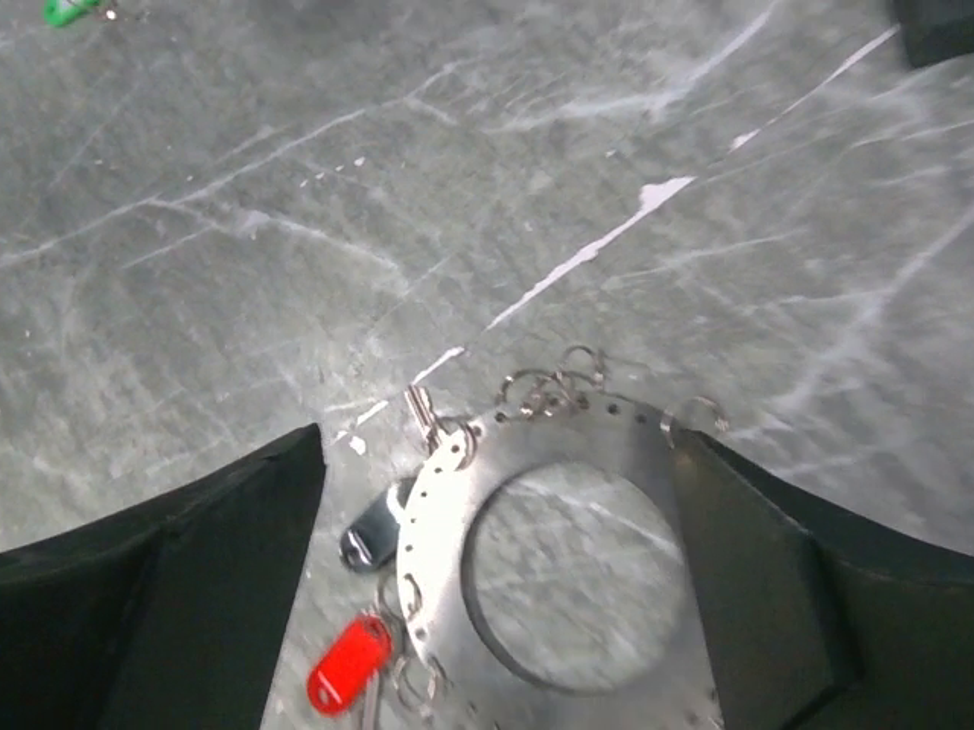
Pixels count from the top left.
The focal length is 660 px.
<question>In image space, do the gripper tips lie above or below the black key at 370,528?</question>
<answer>The gripper tips appear above the black key at 370,528 in the picture.</answer>
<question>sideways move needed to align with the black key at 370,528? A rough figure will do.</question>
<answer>It comes to 60 mm left.</answer>
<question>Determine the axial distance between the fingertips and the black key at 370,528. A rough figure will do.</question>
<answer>Approx. 45 mm.</answer>
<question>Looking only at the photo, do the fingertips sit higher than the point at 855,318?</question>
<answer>No.</answer>
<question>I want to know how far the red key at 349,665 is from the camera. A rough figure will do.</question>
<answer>Looks like 274 mm.</answer>
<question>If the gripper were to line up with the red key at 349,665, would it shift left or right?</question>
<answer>I'm going with left.</answer>
